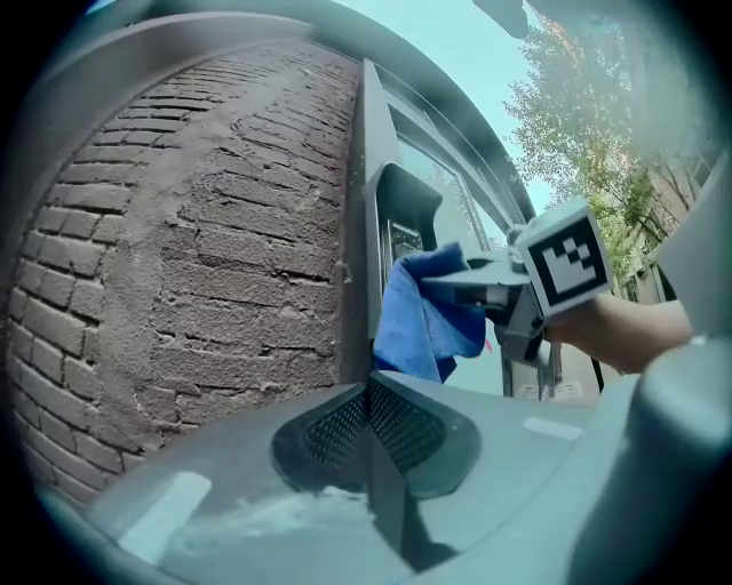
1. Depth to point (364, 274), please.
The camera is 24.1 centimeters from point (364, 274).
2. Less than 40 centimeters between the lens and point (470, 272)? Reply YES or NO.
YES
3. How far does point (309, 161) lie from the point of view of this shot?
About 38.4 centimeters from the camera.
4. Judging from the image, how far is point (432, 304) from point (487, 270)?
Just about 7.1 centimeters.
5. Tell me if point (487, 270) is nearer to the camera than 22 centimeters. Reply YES or NO.
YES
